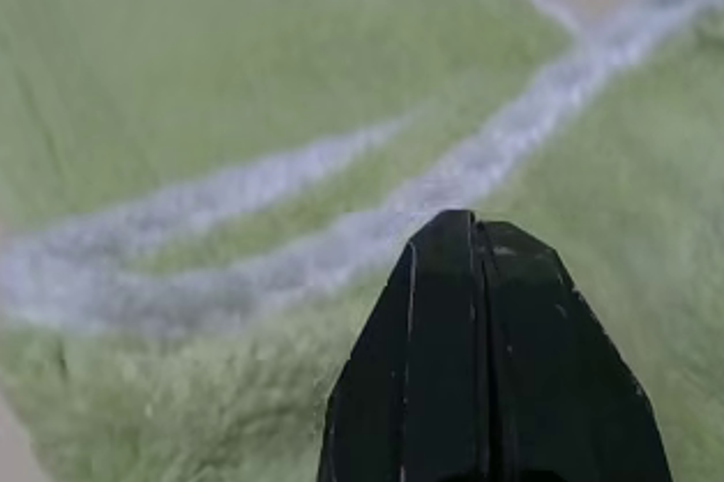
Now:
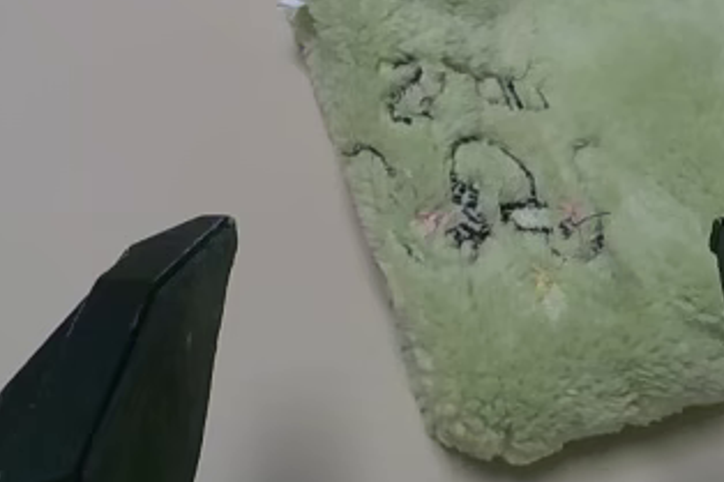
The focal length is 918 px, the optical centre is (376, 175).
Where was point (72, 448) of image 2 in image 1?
on the gripper
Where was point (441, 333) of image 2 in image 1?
out of view
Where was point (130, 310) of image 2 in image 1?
on the gripper
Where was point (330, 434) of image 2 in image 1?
out of view
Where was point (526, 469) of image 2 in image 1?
out of view
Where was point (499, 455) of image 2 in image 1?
out of view
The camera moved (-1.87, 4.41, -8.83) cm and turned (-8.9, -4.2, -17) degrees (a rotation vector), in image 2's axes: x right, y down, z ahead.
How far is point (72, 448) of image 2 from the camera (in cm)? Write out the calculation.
Same point in image 1: it moves with the camera, so can't triangulate
Depth by eye ≈ 7.7 cm
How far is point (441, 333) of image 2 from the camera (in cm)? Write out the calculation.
Same point in image 1: out of view, so can't triangulate
Depth by eye ≈ 16.7 cm
